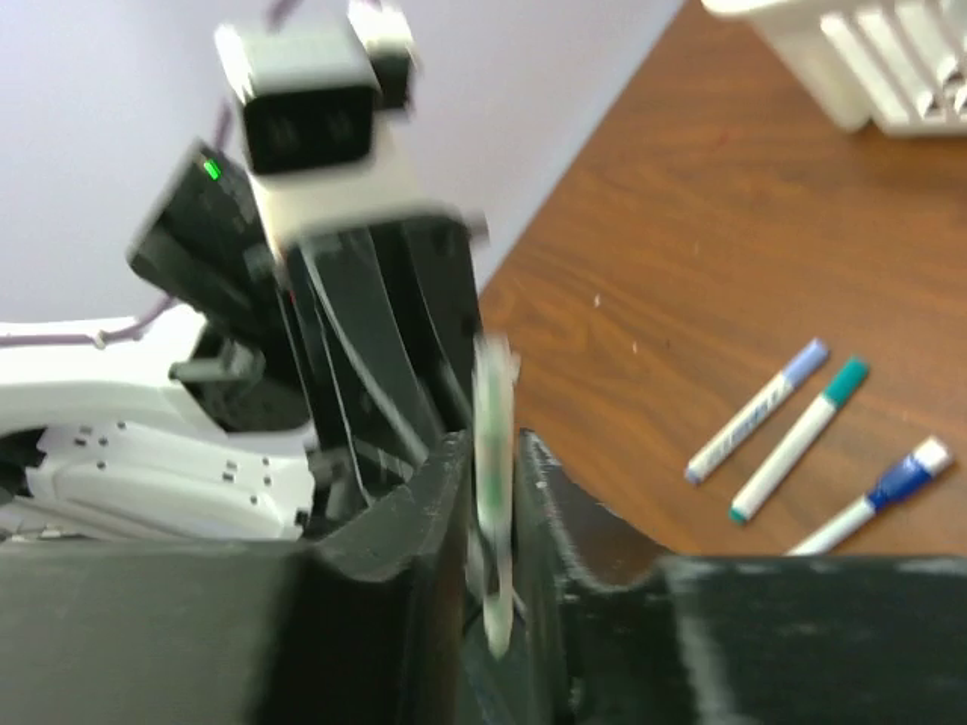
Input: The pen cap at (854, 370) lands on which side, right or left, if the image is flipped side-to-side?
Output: left
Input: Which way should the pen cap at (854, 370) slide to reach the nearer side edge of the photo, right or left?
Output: right
